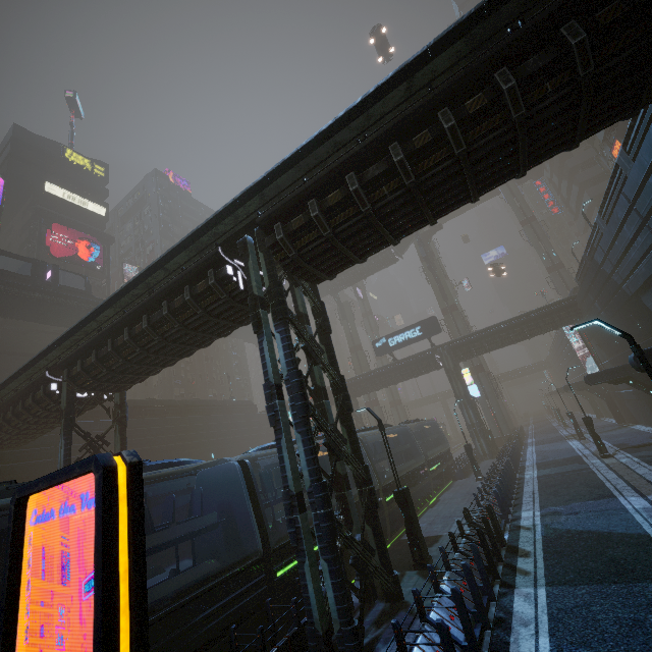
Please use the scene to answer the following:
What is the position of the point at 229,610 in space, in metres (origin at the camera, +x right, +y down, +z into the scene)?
(-2.29, 6.77, 7.75)

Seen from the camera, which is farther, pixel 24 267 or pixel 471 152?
pixel 24 267

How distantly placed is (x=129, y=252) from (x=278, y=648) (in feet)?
230

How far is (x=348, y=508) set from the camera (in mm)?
10414

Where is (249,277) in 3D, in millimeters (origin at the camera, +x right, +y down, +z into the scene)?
(-2628, -1654, 11141)

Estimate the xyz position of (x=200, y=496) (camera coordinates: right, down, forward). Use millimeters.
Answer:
(-3401, 4613, 8812)

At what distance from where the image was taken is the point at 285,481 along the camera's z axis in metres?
8.84

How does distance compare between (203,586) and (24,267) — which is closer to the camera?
(203,586)

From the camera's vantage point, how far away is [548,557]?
957 centimetres

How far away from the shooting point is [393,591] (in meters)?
9.16

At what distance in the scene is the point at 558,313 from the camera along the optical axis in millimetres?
31344

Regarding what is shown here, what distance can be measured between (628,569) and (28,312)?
141 ft

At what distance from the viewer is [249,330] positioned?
2151 inches

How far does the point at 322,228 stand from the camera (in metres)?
9.64

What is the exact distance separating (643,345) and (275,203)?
78.9 feet

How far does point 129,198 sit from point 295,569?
7586 centimetres

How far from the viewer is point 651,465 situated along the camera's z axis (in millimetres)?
16078

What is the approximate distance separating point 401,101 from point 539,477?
21.6 meters

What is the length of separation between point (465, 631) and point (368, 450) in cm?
1182

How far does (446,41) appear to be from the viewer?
739 centimetres

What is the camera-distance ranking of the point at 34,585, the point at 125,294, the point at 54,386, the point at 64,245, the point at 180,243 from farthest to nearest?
the point at 64,245 → the point at 54,386 → the point at 125,294 → the point at 180,243 → the point at 34,585

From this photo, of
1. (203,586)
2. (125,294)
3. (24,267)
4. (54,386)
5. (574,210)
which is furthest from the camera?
(574,210)

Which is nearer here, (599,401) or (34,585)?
(34,585)
